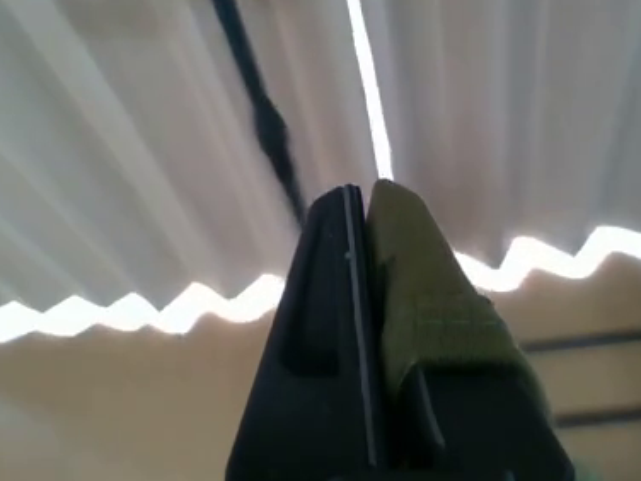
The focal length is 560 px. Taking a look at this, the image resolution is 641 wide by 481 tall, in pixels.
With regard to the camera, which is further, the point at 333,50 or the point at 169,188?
the point at 169,188

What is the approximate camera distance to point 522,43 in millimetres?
761

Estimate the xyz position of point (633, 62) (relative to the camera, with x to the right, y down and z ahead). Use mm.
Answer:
(446, -255, 785)

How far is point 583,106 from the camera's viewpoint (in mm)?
853

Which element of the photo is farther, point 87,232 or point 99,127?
point 87,232

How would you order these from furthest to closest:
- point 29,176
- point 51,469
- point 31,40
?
point 51,469, point 29,176, point 31,40

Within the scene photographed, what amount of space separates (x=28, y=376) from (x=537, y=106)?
1311 mm

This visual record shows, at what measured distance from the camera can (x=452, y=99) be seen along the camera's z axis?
84.3 cm

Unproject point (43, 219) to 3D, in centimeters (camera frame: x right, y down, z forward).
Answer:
(-53.3, -4.2, 107.3)

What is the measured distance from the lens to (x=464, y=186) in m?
1.00

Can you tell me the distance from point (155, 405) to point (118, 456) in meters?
0.13

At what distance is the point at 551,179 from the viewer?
98.7cm

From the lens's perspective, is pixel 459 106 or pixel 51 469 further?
pixel 51 469

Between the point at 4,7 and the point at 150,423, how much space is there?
0.89 meters

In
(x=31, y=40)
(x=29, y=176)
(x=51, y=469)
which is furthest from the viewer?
(x=51, y=469)

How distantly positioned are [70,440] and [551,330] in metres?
1.08

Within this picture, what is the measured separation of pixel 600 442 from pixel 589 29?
0.73 meters

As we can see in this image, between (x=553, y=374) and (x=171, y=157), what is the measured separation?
0.83m

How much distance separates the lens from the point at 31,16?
2.404ft

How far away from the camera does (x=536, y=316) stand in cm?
116.2

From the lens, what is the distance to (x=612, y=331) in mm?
1109

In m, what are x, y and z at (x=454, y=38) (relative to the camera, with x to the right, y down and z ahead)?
(0.183, -0.277, 0.757)

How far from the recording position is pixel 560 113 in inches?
33.95
